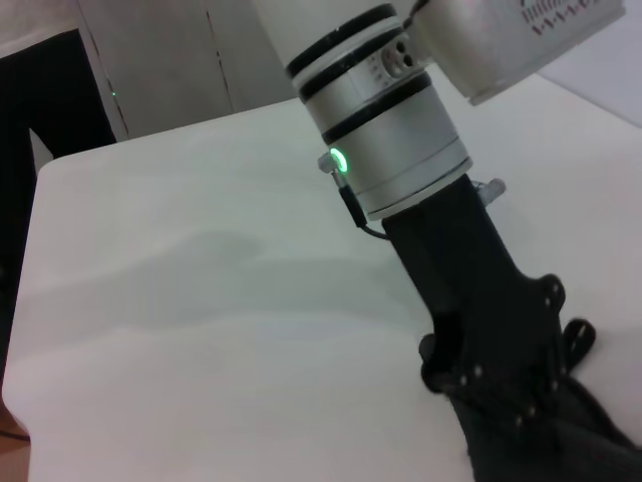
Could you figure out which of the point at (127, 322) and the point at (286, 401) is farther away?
The point at (127, 322)
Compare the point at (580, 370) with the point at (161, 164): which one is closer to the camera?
The point at (580, 370)
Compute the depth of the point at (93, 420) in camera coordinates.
38.7 centimetres
